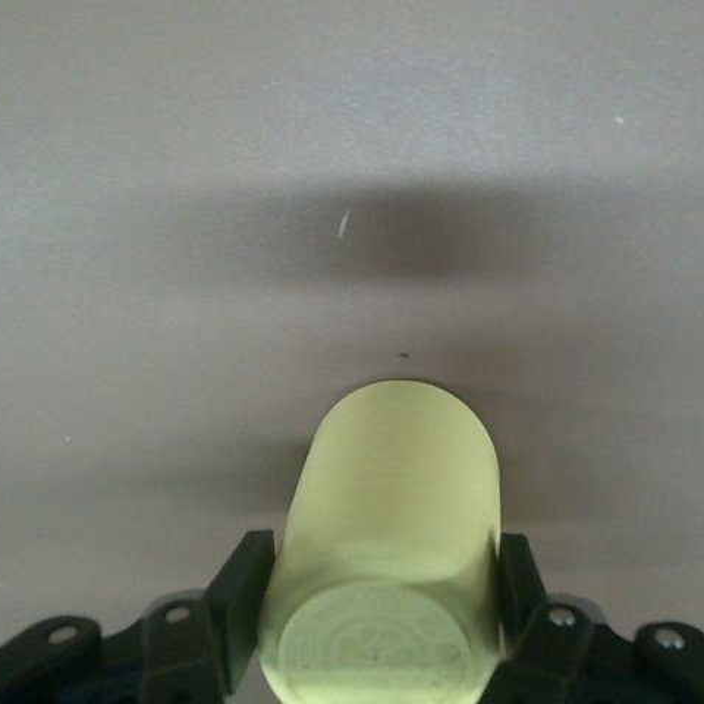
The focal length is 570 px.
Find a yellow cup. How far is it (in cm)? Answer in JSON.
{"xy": [380, 612], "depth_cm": 12.1}
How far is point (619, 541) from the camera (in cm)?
21.1
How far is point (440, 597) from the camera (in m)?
0.12
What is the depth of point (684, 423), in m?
0.20
